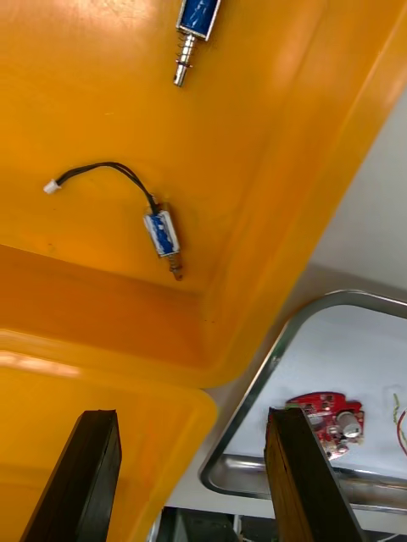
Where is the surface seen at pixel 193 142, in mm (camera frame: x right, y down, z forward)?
(-1, -68, 187)

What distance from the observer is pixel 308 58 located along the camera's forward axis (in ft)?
0.545

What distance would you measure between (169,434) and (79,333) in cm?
11.9

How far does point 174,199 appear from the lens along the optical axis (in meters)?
0.204

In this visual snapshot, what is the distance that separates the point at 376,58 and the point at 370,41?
0.040 ft

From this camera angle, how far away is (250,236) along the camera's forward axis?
18.6cm

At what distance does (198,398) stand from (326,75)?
18.0cm

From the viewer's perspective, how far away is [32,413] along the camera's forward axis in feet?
0.994

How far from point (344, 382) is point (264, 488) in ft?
0.469

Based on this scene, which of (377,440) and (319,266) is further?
(377,440)

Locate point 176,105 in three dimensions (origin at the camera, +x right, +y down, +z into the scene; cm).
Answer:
(-1.0, -8.4, 17.7)

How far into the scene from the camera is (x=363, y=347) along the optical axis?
0.886 feet

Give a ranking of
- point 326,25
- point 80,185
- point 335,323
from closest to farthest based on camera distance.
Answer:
1. point 326,25
2. point 80,185
3. point 335,323

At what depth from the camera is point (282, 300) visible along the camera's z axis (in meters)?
0.162

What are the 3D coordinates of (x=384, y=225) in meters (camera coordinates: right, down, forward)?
(0.125, -0.025, 0.219)

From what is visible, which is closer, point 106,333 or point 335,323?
point 106,333

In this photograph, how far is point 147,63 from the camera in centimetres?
16.7

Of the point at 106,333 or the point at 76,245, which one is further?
the point at 76,245

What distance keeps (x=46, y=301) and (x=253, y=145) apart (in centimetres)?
14.9

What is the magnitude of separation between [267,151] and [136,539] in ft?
1.122

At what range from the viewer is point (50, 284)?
0.204 m

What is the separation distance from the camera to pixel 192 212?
0.208 m

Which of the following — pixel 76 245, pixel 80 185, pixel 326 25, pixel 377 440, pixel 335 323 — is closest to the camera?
pixel 326 25
